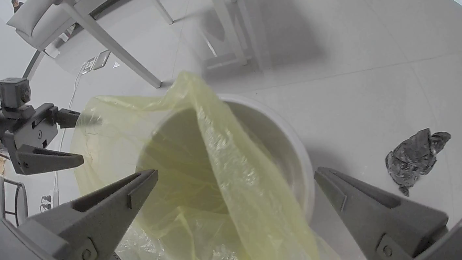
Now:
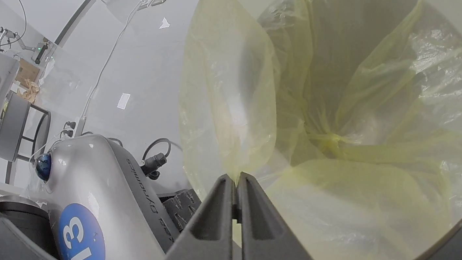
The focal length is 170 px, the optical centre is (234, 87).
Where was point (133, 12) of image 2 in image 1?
[78, 76]
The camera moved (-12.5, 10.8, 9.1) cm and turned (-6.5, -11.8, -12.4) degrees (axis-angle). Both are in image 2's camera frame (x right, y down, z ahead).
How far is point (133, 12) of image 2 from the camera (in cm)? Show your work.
Match in image 1: (78, 76)
Lens distortion: too large to triangulate
Estimated depth ≈ 96.7 cm
